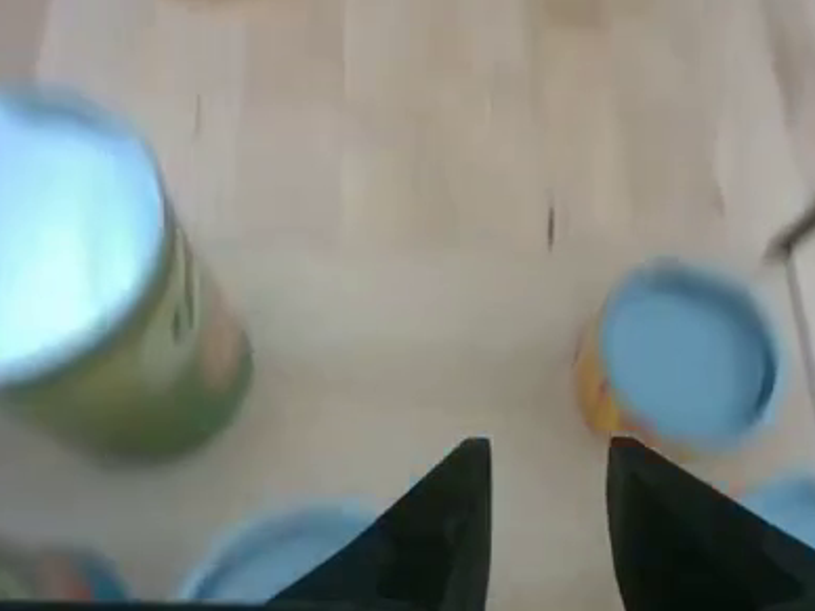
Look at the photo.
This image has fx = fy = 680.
Operator: How far back from the lens is the can @ (17,286)?
[1] 0.291 meters
[2] 0.030 meters
[3] 0.136 meters
[4] 0.064 meters
Robot: 3
Operator: Is the can @ (17,286) higher or lower than the gripper's aim point in the wrist camera, and by what distance?
Robot: 0.020 meters up
Operator: Find the left/right offset of the can @ (17,286) relative to the tips of the gripper.
[1] 0.104 meters to the right
[2] 0.104 meters to the left
Robot: 2
